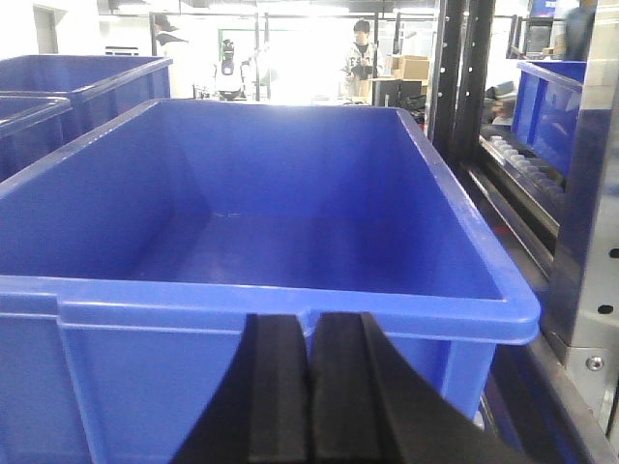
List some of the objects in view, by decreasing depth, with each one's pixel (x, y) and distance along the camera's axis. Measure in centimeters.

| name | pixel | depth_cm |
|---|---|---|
| blue plastic bin | [547, 106] | 93.1 |
| blue plastic bin | [99, 89] | 75.3 |
| blue plastic bin | [30, 128] | 58.3 |
| blue plastic bin | [135, 254] | 57.3 |

